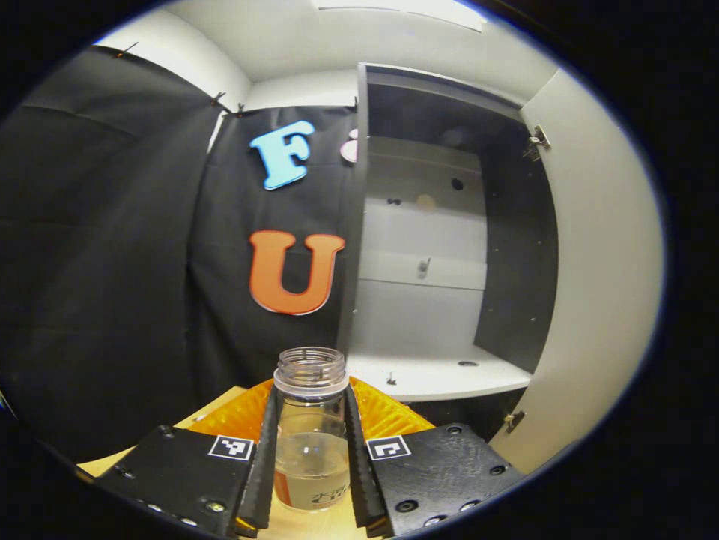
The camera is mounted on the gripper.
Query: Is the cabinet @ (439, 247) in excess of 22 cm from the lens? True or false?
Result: True.
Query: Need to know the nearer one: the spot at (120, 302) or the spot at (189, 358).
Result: The spot at (120, 302).
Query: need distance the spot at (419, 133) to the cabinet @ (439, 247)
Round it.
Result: Around 32 cm.
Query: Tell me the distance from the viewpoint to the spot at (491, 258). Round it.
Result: Around 50 cm.
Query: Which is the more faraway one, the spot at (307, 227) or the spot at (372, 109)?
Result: The spot at (307, 227).
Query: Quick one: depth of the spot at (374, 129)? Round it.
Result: Around 49 cm.
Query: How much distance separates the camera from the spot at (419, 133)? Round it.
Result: Around 49 cm.
